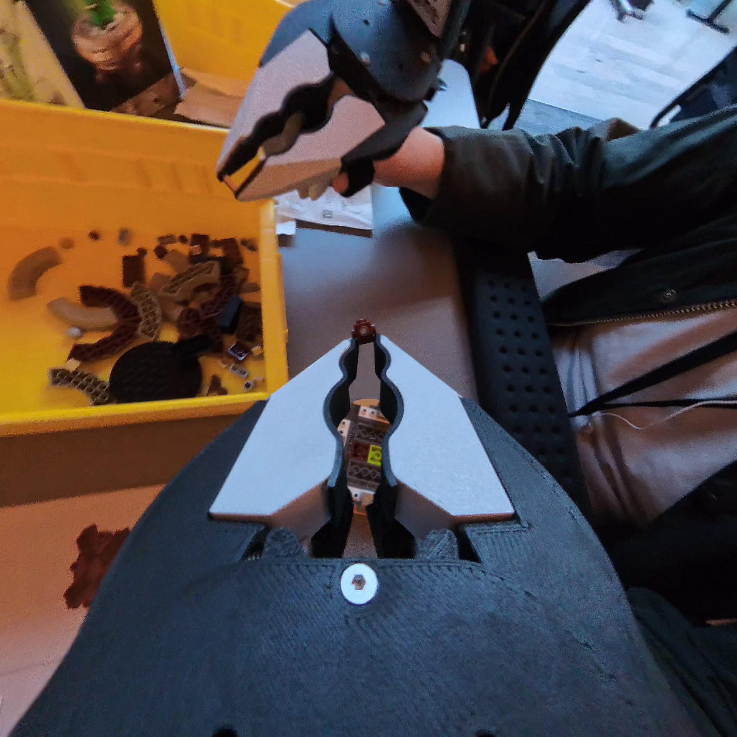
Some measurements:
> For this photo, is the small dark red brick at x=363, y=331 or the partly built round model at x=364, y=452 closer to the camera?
The nearer one is the small dark red brick.
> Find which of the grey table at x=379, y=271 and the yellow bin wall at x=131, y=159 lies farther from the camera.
The grey table, it's more distant.
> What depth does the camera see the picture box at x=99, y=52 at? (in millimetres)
Estimated at 274 mm.
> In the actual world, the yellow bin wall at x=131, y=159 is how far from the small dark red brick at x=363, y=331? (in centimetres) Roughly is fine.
They're about 25 cm apart.
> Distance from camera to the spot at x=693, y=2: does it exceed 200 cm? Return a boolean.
True
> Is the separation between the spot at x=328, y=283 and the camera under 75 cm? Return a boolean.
True
